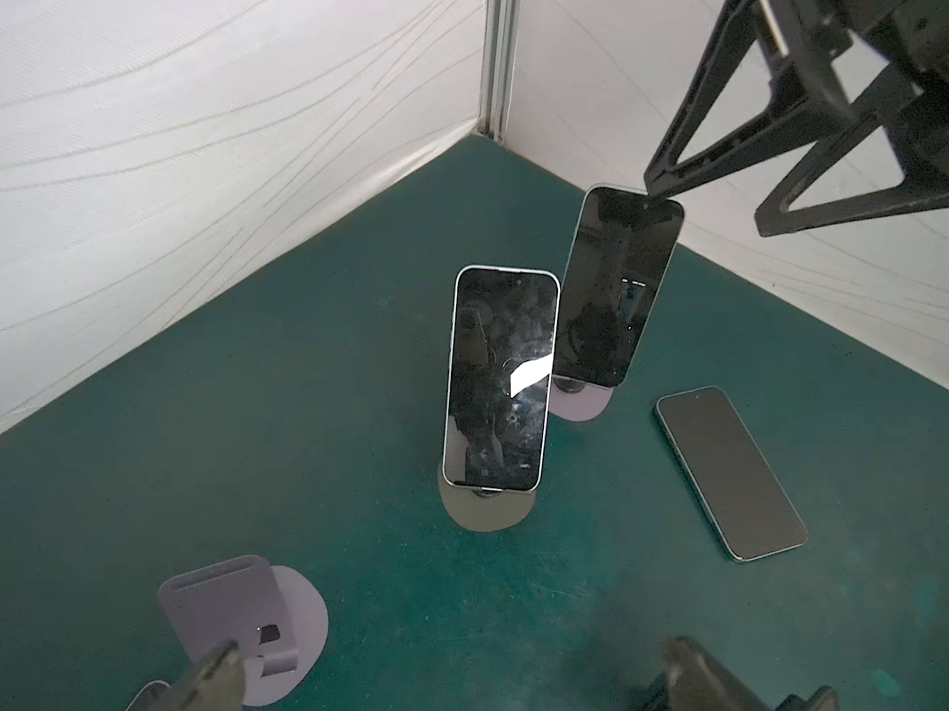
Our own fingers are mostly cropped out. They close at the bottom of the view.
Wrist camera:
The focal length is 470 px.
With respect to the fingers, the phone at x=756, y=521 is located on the right.
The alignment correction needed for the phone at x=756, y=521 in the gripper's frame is 9.9 inches to the right and 6.6 inches down.
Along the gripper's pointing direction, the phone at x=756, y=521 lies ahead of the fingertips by 9.6 inches.
